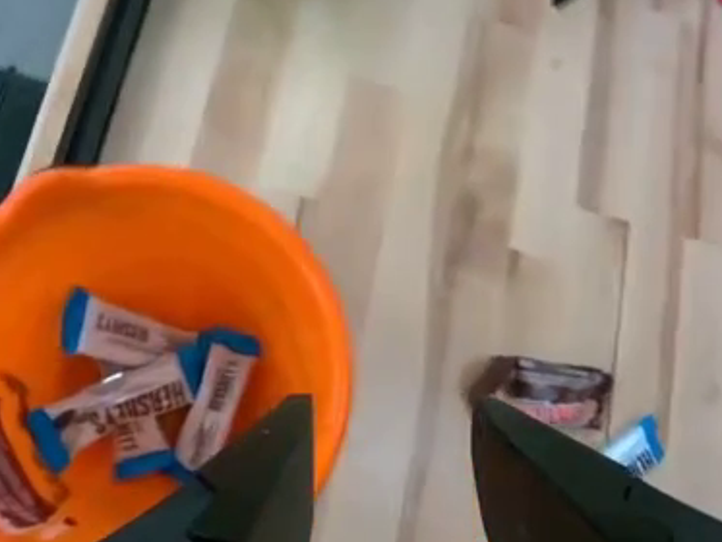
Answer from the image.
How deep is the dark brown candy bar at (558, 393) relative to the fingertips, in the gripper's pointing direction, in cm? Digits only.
25.5
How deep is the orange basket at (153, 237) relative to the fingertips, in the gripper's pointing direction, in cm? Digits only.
19.2
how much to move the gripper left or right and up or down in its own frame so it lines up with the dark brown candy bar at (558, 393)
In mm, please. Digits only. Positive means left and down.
-126, 126
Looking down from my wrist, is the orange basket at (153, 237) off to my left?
yes
